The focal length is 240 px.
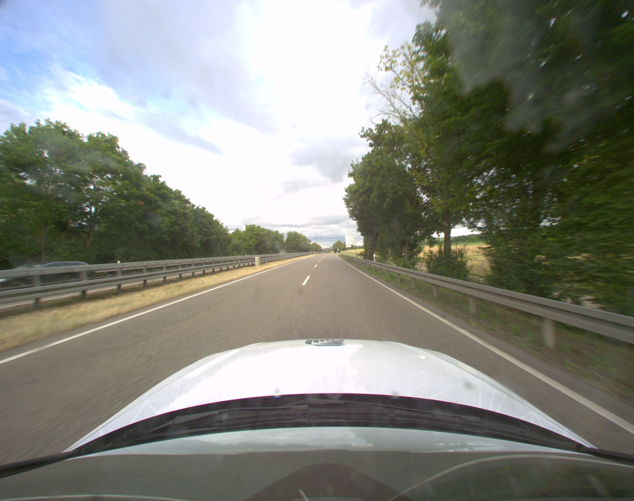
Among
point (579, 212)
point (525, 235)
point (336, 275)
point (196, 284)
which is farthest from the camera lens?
point (336, 275)

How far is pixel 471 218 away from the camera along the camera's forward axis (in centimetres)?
993

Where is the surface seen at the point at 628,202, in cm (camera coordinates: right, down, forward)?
(541, -81, 418)

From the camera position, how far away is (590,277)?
208 inches

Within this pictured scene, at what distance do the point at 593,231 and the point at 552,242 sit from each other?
4.23ft

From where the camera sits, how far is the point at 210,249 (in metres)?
43.8

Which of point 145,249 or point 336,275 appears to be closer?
point 336,275

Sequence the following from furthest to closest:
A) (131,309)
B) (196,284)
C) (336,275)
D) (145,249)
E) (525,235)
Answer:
1. (145,249)
2. (336,275)
3. (196,284)
4. (525,235)
5. (131,309)

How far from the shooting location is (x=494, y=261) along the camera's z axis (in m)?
7.63

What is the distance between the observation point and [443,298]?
788 cm

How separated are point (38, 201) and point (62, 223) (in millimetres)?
3452

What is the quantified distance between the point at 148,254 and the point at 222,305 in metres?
26.8

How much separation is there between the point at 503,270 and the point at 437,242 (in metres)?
8.31

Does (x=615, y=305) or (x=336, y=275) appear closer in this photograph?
(x=615, y=305)

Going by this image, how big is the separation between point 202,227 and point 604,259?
39396 mm

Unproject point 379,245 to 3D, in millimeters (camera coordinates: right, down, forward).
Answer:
(6902, -462, 28319)

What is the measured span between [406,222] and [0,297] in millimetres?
18454

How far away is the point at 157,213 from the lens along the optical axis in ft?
83.2

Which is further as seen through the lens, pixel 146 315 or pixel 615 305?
pixel 146 315

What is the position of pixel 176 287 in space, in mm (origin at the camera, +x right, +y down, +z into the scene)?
(-6262, 1654, 10253)

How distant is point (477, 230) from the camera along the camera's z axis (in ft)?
28.4

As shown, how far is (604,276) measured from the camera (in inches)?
189

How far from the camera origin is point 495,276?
7.54 metres
